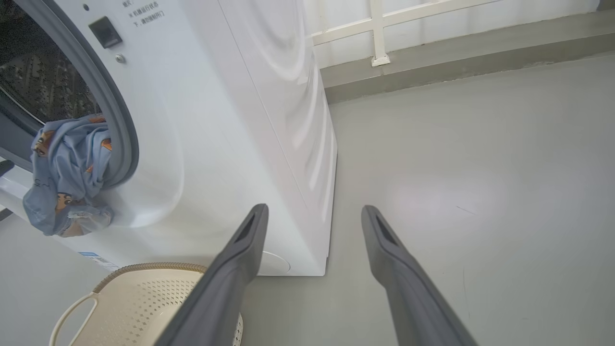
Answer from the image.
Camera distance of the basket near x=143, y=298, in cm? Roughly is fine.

48 cm

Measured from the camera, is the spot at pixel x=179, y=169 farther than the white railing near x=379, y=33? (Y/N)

N

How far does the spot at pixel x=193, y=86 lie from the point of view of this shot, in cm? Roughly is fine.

21 cm

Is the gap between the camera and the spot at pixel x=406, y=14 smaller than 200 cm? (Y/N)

Y

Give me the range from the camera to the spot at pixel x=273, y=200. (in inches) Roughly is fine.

12 in

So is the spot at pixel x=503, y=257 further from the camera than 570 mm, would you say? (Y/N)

N

